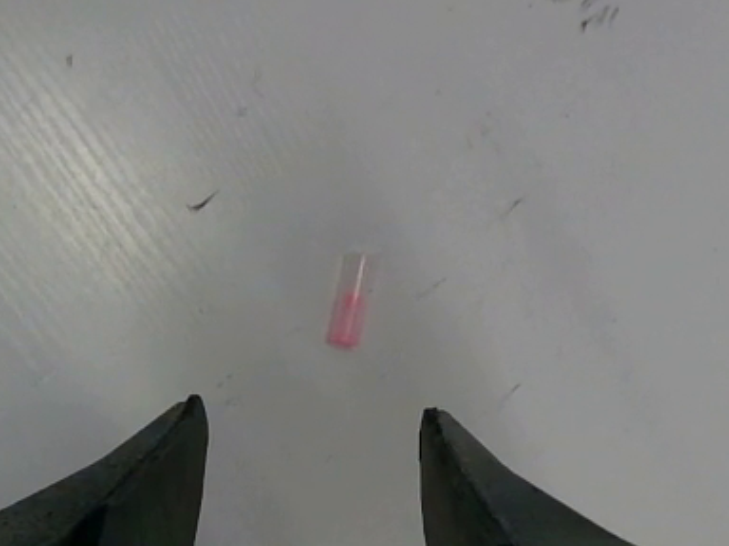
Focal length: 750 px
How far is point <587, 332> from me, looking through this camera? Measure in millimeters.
I'd say 365 millimeters.
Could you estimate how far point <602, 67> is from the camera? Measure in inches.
It's roughly 14.7 inches from the lens.
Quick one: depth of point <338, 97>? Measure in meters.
0.316 meters or so.
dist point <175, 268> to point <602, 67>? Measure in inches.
It comes to 9.0 inches.
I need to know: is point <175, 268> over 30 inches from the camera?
nope
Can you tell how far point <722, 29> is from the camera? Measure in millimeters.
It's about 406 millimeters away.
